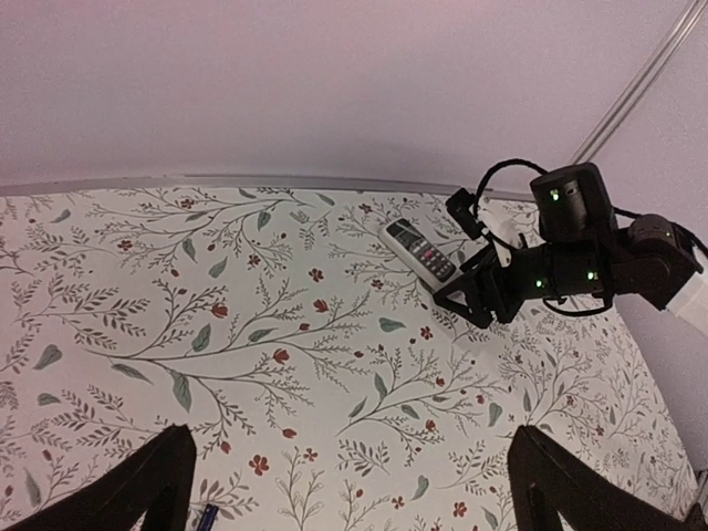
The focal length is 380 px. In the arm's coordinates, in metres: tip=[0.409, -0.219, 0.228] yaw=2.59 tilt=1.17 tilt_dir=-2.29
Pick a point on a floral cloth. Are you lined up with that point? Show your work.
Floral cloth: at (249, 315)
Going straight down, the gripper lands at: (249, 497)
Error right in the picture ~ -0.020 m
Error up in the picture ~ 0.170 m
Picture right, in the arm's axes = (cos(yaw), sin(yaw)) = (cos(2.59), sin(2.59)) = (-0.852, 0.524)
Picture up, in the arm's axes = (-sin(yaw), cos(yaw)) = (-0.524, -0.852)
Move = error right * picture right + error up * picture up = -0.020 * (-0.852, 0.524) + 0.170 * (-0.524, -0.852) = (-0.072, -0.155) m
Goal = tip + move = (0.409, -0.219) + (-0.072, -0.155) = (0.337, -0.374) m
Length of the move = sqrt((-0.072)**2 + (-0.155)**2) = 0.171 m
Lined up (within 0.02 m)? 0.171 >= 0.02, so no
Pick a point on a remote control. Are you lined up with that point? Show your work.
Remote control: at (399, 235)
Going straight down, the gripper lands at: (249, 497)
Error right in the picture ~ 0.146 m
Error up in the picture ~ 0.318 m
Picture right, in the arm's axes = (cos(yaw), sin(yaw)) = (cos(2.59), sin(2.59)) = (-0.852, 0.524)
Picture up, in the arm's axes = (-sin(yaw), cos(yaw)) = (-0.524, -0.852)
Move = error right * picture right + error up * picture up = 0.146 * (-0.852, 0.524) + 0.318 * (-0.524, -0.852) = (-0.291, -0.194) m
Goal = tip + move = (0.409, -0.219) + (-0.291, -0.194) = (0.118, -0.413) m
Length of the move = sqrt((-0.291)**2 + (-0.194)**2) = 0.350 m
Lined up (within 0.02 m)? 0.350 >= 0.02, so no
